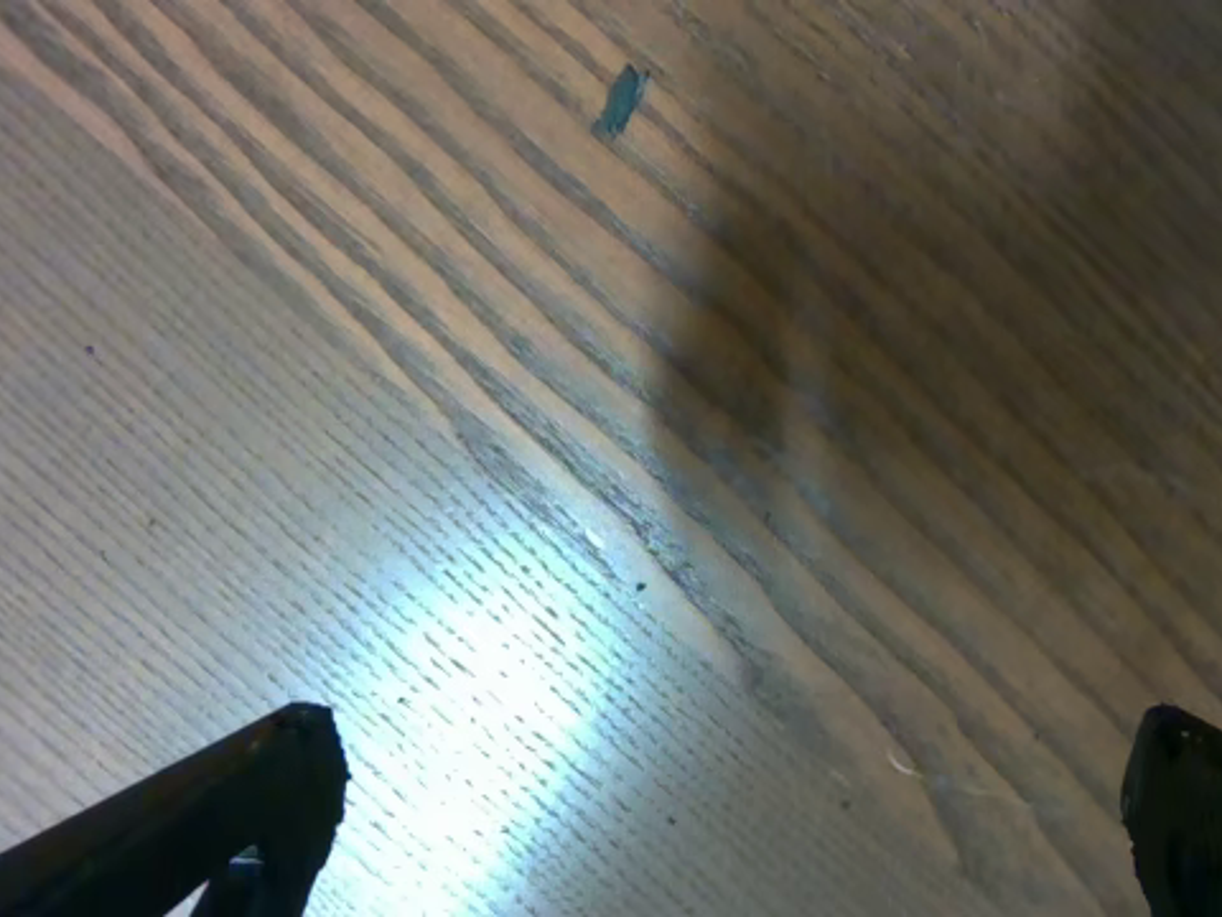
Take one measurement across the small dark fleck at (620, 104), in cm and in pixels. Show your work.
Physical size ≈ 1.5 cm
Edge pixels: (603, 139), (637, 70)
Size in pixels = √((637 - 603)² + (139 - 70)²) = 77 px
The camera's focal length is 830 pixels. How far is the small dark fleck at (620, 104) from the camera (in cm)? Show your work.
Distance from the camera = focal length × physical size / size in pixels = 830 × 1.5 / 77 = 16.2 cm
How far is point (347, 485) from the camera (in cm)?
17.7
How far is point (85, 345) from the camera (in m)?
0.176
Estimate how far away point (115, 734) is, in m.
0.188
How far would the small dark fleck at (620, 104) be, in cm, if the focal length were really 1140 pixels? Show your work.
Distance from the camera = focal length × physical size / size in pixels = 1140 × 1.5 / 77 = 22.2 cm
